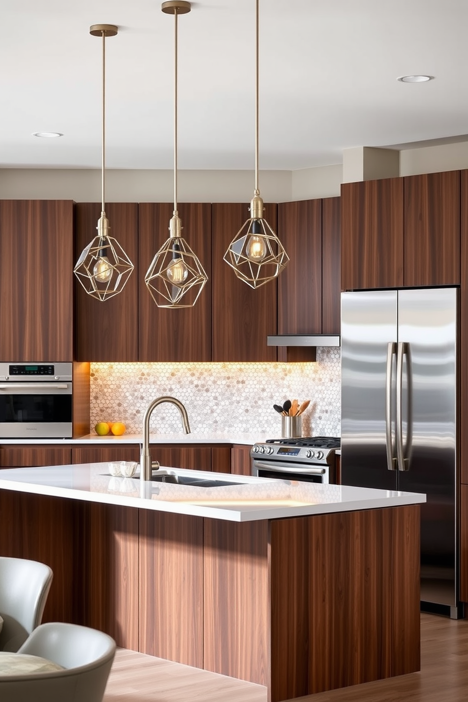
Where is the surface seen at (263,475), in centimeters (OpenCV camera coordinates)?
(20, 83, 633)

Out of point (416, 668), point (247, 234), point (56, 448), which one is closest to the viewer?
point (247, 234)

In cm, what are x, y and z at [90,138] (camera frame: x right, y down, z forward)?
(-92, -136, 611)

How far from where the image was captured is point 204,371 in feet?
23.6

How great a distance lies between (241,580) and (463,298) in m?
2.29

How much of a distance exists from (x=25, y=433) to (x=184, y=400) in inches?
49.2

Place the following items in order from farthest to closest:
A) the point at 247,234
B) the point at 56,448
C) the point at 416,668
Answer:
the point at 56,448, the point at 416,668, the point at 247,234

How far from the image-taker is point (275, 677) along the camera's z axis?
149 inches

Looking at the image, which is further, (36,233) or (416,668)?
(36,233)

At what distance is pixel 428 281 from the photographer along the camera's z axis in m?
5.64

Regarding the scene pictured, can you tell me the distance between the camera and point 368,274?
234 inches

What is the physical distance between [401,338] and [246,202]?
191 centimetres

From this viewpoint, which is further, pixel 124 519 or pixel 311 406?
pixel 311 406

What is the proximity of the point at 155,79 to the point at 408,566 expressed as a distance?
8.77 ft

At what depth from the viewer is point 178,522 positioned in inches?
177

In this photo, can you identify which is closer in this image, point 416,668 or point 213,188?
point 416,668

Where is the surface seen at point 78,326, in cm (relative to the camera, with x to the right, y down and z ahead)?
(-111, -18, 679)

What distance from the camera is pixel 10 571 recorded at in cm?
323

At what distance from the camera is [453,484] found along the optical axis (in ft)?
18.1

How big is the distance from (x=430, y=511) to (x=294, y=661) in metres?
2.01

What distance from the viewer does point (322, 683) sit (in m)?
3.93

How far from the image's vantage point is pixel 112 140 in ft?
20.2

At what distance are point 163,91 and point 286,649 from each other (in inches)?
115
